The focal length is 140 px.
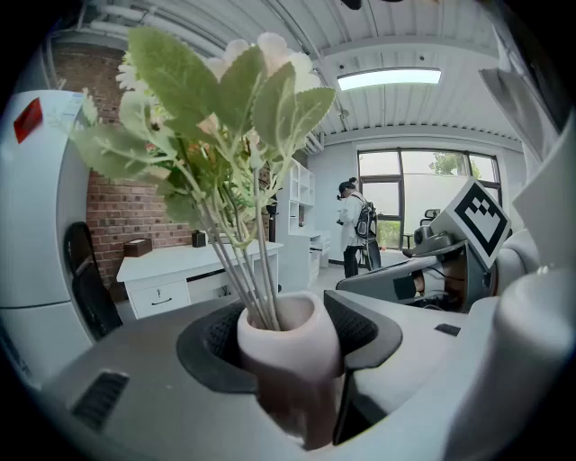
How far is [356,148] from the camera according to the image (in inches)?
100.61

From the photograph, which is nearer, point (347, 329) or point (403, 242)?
point (347, 329)

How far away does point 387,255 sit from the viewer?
7.554ft

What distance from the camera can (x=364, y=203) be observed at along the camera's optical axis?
4.864 ft

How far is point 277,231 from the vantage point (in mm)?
2058

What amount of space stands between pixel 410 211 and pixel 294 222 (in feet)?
8.17

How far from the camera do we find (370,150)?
2.59 metres

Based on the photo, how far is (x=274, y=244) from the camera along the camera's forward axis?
1.34m

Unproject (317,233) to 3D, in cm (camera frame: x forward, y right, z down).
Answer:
(218.5, 45.8, 8.3)

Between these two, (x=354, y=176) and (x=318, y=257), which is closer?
(x=318, y=257)

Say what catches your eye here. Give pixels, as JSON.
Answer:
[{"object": "small vase", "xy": [286, 335]}]

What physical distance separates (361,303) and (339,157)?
328.8 centimetres

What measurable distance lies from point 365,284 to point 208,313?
0.13 metres

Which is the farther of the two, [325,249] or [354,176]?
[354,176]

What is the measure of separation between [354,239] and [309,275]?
79.4 centimetres

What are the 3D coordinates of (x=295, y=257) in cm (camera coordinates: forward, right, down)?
(192.4, 9.3, 41.1)

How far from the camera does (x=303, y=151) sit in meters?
2.97

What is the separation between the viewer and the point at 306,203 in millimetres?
2473
